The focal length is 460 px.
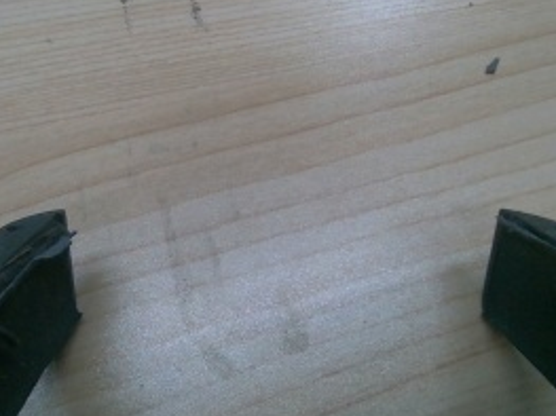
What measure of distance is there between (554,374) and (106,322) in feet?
0.269

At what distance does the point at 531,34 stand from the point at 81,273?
144 millimetres

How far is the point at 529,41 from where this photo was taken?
14.3 cm

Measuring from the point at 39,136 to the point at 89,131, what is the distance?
1.3 cm

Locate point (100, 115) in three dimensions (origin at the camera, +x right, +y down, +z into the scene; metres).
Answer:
(-0.048, -0.025, 0.119)

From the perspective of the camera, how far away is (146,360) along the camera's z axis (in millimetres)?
92

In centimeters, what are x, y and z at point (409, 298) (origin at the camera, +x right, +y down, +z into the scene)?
(2.8, 2.0, 10.4)

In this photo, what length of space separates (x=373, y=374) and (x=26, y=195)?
89mm

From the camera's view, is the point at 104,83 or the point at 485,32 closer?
the point at 104,83

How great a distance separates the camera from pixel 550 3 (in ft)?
0.498

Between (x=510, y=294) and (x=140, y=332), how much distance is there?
2.80 inches

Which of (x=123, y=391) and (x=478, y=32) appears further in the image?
(x=478, y=32)

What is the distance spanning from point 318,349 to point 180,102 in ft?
0.238

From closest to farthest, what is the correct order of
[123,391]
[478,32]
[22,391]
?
1. [22,391]
2. [123,391]
3. [478,32]

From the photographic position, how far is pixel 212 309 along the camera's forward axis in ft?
0.323

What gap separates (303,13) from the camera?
14.2 centimetres

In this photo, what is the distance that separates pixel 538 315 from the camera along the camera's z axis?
0.260 ft

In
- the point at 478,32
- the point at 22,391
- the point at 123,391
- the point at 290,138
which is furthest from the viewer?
the point at 478,32

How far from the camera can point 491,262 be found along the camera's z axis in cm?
8.9

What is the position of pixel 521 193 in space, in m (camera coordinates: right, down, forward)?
(0.059, -0.004, 0.119)

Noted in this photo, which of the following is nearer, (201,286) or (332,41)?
(201,286)

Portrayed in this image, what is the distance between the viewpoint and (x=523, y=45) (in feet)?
0.467

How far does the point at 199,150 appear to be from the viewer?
0.381 ft
